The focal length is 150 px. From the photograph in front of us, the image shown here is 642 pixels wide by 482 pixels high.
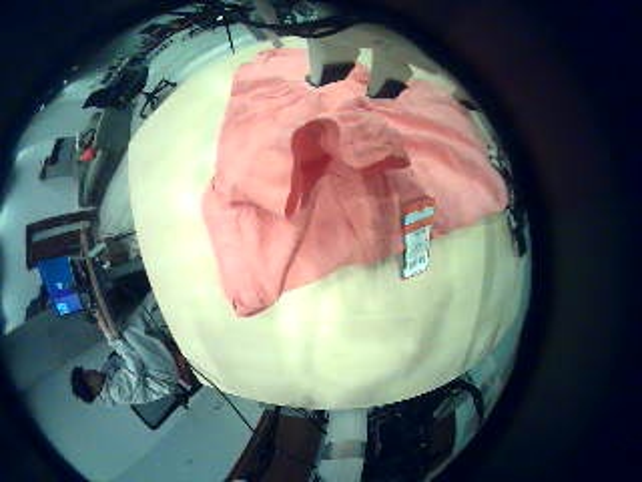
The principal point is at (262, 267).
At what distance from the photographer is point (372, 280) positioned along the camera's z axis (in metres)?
0.148

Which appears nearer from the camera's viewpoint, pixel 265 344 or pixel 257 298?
pixel 257 298

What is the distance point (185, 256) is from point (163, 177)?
15.7 centimetres

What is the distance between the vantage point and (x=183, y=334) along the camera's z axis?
320 mm

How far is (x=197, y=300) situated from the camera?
0.856ft

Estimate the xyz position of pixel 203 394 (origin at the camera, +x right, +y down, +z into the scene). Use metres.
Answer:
(-0.729, 1.582, 1.425)

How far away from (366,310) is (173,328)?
1.340 feet

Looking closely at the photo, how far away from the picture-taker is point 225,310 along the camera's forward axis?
0.240 meters

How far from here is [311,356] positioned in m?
0.204

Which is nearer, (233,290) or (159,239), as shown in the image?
(233,290)

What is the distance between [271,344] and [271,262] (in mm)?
162

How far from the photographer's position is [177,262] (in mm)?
256

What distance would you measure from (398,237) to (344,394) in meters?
0.284

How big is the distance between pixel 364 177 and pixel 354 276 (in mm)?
104

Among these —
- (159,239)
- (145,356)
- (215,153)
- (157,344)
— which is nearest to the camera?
(215,153)

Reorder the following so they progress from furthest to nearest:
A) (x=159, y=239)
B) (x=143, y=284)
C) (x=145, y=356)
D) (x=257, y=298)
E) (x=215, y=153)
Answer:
1. (x=143, y=284)
2. (x=145, y=356)
3. (x=159, y=239)
4. (x=215, y=153)
5. (x=257, y=298)

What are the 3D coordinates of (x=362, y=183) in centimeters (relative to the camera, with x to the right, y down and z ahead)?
(8.4, -7.0, 10.1)

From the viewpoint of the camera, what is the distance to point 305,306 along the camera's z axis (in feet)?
0.613

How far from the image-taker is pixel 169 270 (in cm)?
27.2

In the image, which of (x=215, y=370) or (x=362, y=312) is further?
(x=215, y=370)

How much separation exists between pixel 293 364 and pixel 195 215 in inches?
11.34

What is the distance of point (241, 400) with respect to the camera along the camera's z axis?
1.287 metres

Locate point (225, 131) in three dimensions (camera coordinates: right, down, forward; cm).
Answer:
(-4.8, -17.7, 14.9)
